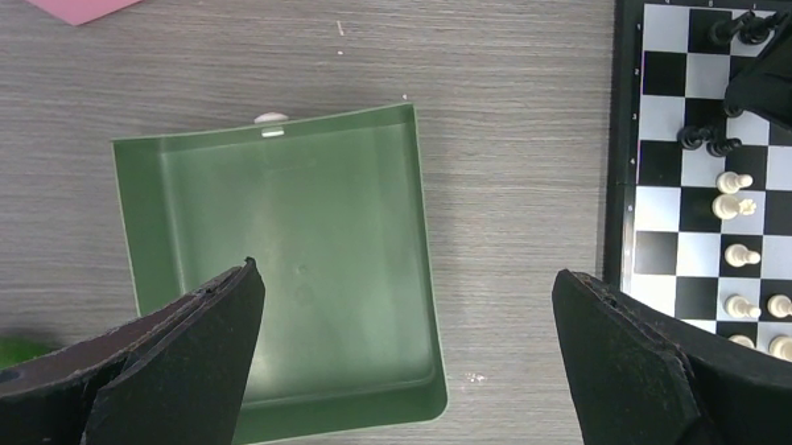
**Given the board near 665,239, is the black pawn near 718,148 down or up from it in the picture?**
up

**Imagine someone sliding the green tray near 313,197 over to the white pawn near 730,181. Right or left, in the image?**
right

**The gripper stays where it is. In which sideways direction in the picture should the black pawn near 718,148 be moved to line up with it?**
left

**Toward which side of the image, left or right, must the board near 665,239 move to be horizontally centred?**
left

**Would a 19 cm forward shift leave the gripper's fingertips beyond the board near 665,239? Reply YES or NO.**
YES

